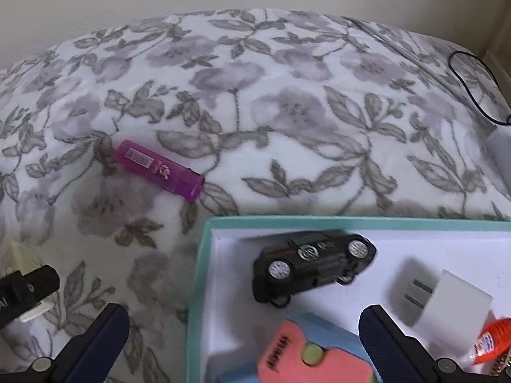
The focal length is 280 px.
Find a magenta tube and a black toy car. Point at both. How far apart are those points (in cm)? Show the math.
Magenta tube: at (159, 173), depth ≈ 19.0 cm
Black toy car: at (311, 265), depth ≈ 13.8 cm
Offset across the image ≈ 11.1 cm
Depth offset = 19.0 − 13.8 = 5.2 cm
Total distance = √(offset across the image² + depth offset²) = √(11.1² + 5.2²) = 12.3 cm
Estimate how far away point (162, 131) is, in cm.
20.4
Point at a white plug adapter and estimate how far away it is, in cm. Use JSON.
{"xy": [440, 304], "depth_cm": 12.8}
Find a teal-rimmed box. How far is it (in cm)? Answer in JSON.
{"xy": [198, 290], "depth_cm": 14.3}
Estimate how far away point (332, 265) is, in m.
0.140
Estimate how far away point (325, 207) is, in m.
0.185
